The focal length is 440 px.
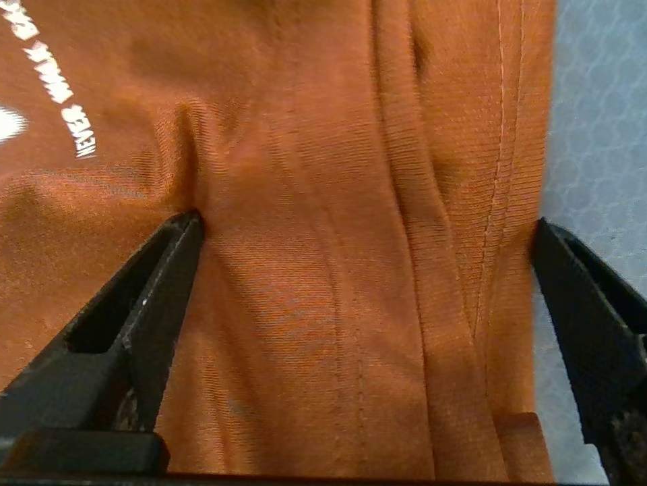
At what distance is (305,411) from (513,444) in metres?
0.063

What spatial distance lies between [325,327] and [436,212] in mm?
45

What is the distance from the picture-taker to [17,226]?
0.120 metres

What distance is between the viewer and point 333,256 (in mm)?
123

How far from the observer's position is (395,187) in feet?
0.379

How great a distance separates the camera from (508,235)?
117 millimetres

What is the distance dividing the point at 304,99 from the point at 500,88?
0.165 feet

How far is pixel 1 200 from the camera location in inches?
4.59

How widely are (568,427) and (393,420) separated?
59mm

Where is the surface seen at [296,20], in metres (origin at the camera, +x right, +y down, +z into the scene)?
(-0.007, -0.056, 0.109)

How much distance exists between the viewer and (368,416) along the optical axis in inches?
4.96

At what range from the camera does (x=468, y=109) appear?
112 mm

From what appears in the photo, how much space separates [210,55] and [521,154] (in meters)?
0.085

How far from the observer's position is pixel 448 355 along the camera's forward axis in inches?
4.86

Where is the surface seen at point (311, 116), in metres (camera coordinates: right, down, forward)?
(-0.003, -0.032, 0.110)

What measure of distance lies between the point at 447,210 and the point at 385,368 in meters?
0.048

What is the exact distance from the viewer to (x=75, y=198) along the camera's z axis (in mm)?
119

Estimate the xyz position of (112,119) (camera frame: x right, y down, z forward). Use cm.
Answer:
(-5.7, -3.3, 11.7)
